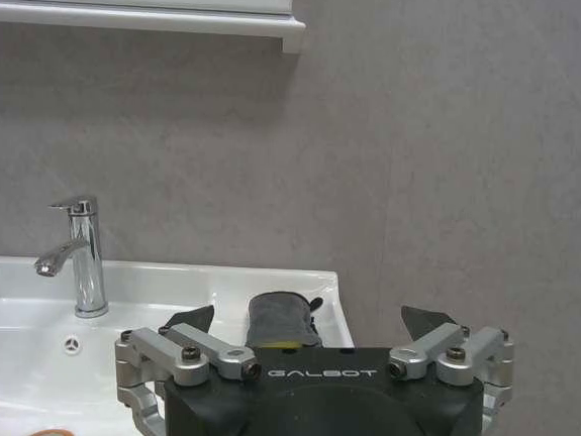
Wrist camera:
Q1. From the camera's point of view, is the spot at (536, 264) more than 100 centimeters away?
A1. no

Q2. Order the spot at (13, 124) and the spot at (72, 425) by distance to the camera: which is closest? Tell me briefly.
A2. The spot at (72, 425), by the look of it.

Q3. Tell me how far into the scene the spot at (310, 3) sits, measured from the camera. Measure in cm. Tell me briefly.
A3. 63.6 centimeters from the camera.

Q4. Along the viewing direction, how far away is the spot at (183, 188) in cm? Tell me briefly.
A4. About 68.2 centimeters.

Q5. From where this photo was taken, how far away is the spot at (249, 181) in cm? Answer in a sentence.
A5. I'd estimate 68.3 centimeters.

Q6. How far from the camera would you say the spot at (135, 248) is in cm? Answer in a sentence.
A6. The depth is 69.8 centimeters.

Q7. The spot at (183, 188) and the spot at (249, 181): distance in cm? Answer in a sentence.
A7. That's roughly 11.4 centimeters.

